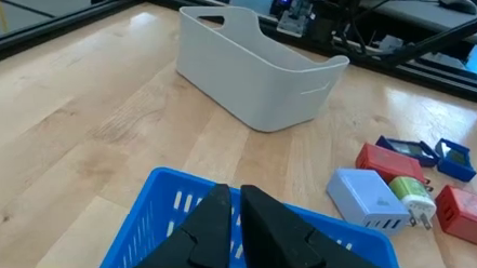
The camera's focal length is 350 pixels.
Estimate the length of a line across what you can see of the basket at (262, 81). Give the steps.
Physical span ~ 20.3 cm
Opposite edges: (180, 34), (322, 104)
Span in pixels = sqrt((322 - 180)**2 + (104 - 34)**2) = 158 px
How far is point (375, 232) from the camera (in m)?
0.223
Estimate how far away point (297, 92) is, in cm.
38.1
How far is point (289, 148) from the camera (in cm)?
39.6
